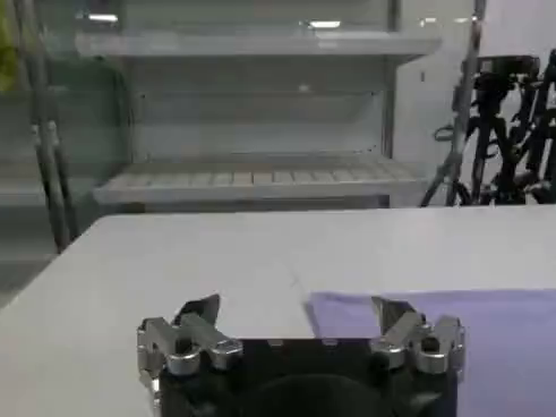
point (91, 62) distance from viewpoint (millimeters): 1024
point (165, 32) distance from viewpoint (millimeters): 1207
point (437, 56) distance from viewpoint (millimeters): 975
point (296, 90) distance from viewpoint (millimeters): 1277
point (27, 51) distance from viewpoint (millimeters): 764
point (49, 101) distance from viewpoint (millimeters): 811
